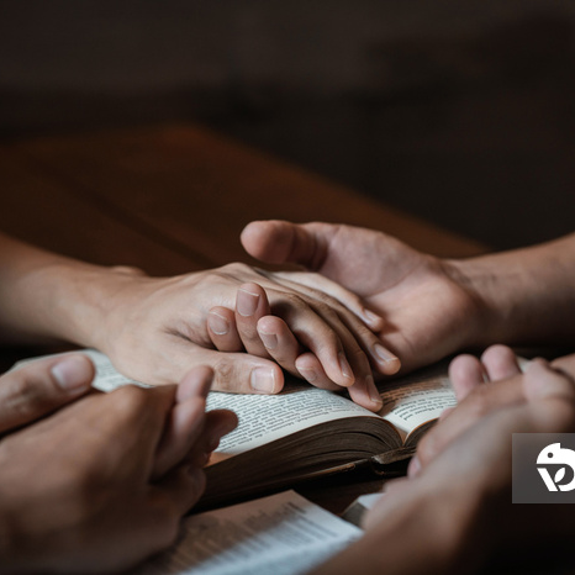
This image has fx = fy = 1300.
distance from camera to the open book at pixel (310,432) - 67.7 centimetres
